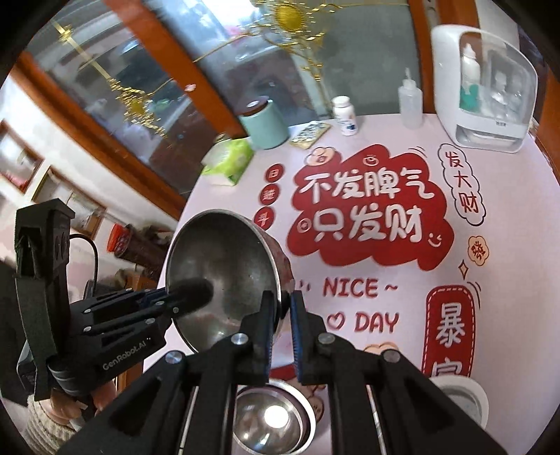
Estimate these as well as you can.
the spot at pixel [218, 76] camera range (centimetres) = 47.9
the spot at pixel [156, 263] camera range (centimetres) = 136.9
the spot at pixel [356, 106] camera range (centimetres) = 51.9
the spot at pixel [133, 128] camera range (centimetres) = 71.9
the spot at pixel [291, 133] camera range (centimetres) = 57.4
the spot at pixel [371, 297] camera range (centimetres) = 31.5
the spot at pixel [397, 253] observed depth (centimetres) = 32.5
